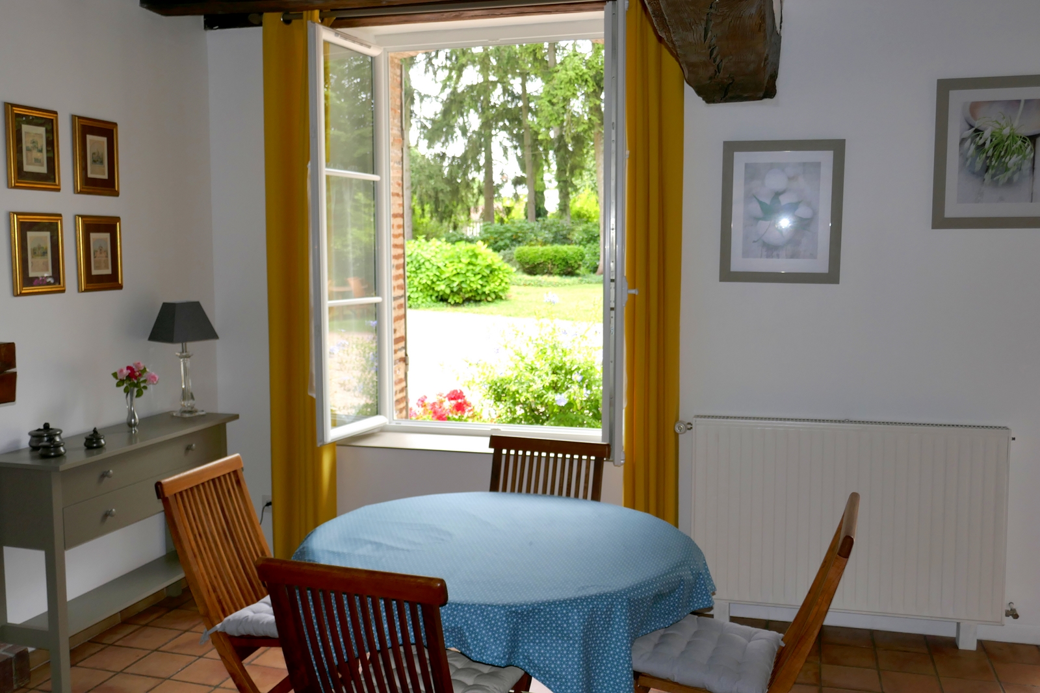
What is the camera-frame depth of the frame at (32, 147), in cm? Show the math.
Opposite edges: (30, 106), (34, 189)
Physical span across the view ≈ 31.3 cm
Span in the image = sqrt((34 - 30)^2 + (189 - 106)^2) = 83 px
Focal length ≈ 950 px
Depth = focal length * physical span / span in the image = 950 * 31.3 / 83 = 358.3 cm
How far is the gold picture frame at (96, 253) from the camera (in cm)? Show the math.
Opposite edges: (97, 216), (100, 290)
Physical span across the view ≈ 31.1 cm
Span in the image = sqrt((100 - 97)^2 + (290 - 216)^2) = 74 px
Depth = focal length * physical span / span in the image = 950 * 31.1 / 74 = 399.3 cm
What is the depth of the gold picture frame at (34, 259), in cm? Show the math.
Opposite edges: (35, 213), (39, 294)
Physical span across the view ≈ 31.0 cm
Span in the image = sqrt((39 - 35)^2 + (294 - 213)^2) = 81 px
Depth = focal length * physical span / span in the image = 950 * 31.0 / 81 = 363.6 cm
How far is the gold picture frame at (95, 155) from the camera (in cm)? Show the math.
Opposite edges: (93, 118), (95, 194)
Physical span across the view ≈ 31.0 cm
Span in the image = sqrt((95 - 93)^2 + (194 - 118)^2) = 76 px
Depth = focal length * physical span / span in the image = 950 * 31.0 / 76 = 387.5 cm
